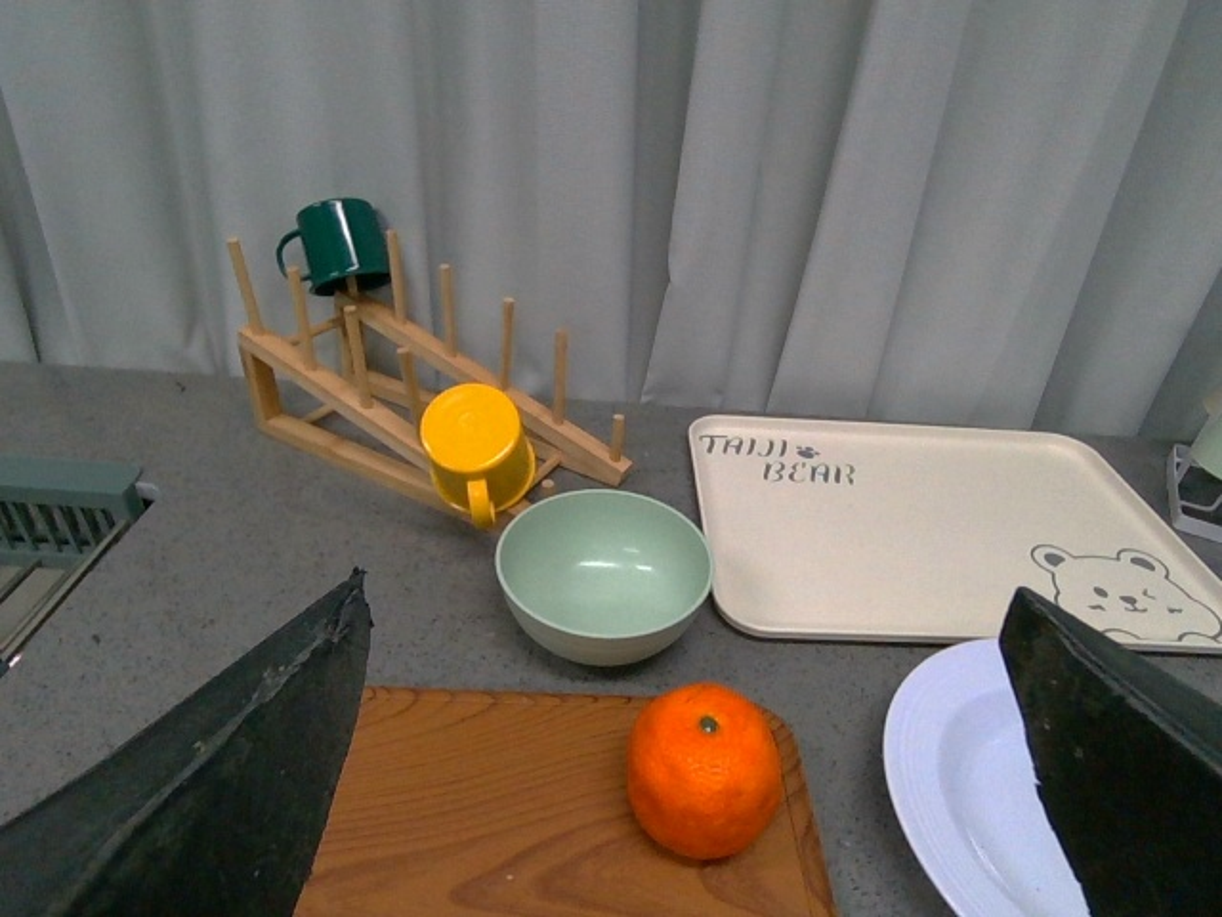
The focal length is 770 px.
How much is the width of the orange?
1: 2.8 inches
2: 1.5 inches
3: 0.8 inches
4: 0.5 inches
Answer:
1
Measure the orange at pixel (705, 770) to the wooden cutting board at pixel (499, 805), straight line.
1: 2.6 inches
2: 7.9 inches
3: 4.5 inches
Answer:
3
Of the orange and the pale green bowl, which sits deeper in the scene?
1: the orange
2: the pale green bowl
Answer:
2
